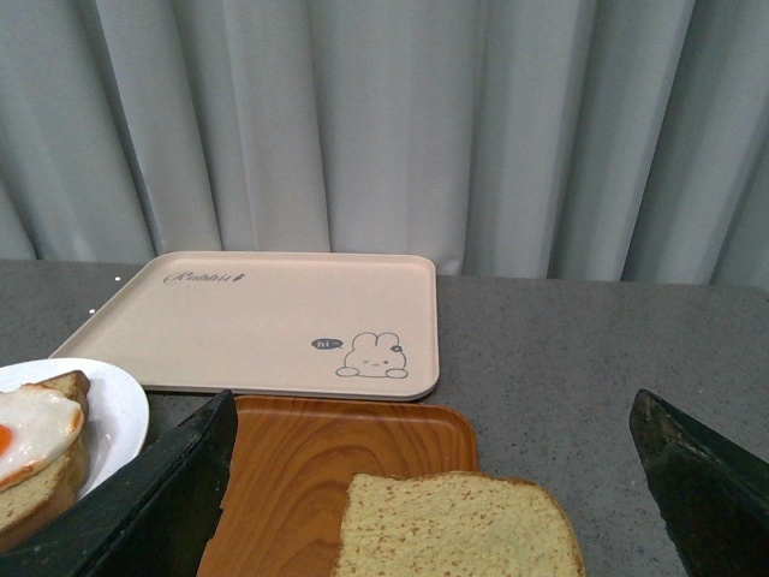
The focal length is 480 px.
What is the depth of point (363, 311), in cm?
54.5
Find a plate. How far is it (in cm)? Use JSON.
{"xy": [118, 408], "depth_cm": 38.2}
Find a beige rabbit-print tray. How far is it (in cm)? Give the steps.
Location: (276, 323)
Edge pixels: (92, 317), (436, 329)
Span in the image = sqrt((436 - 92)^2 + (329 - 317)^2) = 344 px
Actual span ≈ 37.8 cm
Depth = focal length * actual span / span in the image = 480 * 37.8 / 344 = 52.7 cm
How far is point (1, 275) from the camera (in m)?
0.631
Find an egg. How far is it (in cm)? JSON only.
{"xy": [41, 421], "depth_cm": 34.0}
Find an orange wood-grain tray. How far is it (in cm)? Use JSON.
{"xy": [300, 453], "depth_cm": 37.3}
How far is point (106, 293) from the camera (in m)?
0.586
